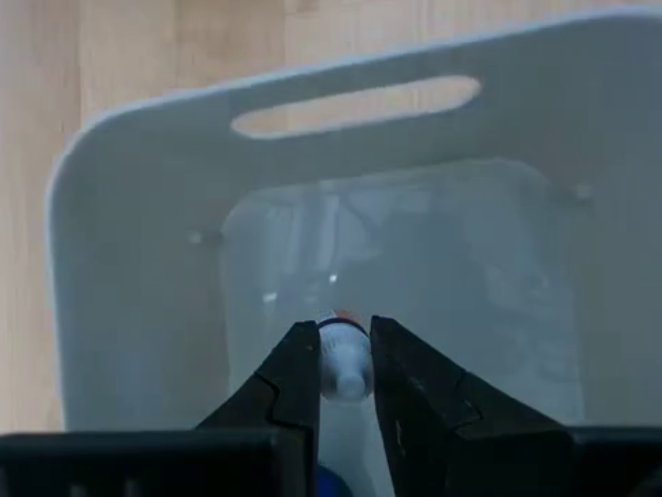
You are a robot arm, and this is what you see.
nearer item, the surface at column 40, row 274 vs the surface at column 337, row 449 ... The surface at column 337, row 449
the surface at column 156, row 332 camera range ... 5.0 inches
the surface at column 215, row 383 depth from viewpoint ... 6.2 inches
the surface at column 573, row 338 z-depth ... 5.9 inches
